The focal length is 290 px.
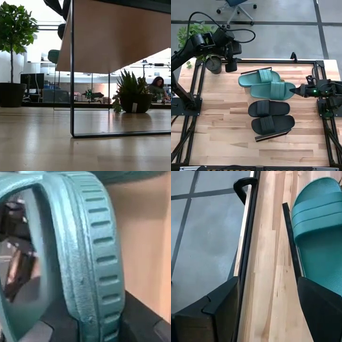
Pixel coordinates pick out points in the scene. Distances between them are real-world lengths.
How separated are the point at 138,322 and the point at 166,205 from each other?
0.151m

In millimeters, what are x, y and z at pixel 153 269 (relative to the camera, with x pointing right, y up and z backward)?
(49, -9, -211)

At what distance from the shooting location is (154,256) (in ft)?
0.696

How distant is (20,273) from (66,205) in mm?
690

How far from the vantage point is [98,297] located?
0.083 metres

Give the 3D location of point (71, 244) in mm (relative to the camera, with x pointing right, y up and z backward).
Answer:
(-4, 3, -82)

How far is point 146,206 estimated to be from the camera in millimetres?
225

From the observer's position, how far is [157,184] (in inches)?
8.67

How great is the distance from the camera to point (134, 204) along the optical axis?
23.8 cm

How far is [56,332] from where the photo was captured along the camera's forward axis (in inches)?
2.67

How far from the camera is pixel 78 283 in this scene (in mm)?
81

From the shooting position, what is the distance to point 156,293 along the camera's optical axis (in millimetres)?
204

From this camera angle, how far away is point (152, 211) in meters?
0.220

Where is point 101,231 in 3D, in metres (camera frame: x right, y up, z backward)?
(0.005, 0.007, -0.085)
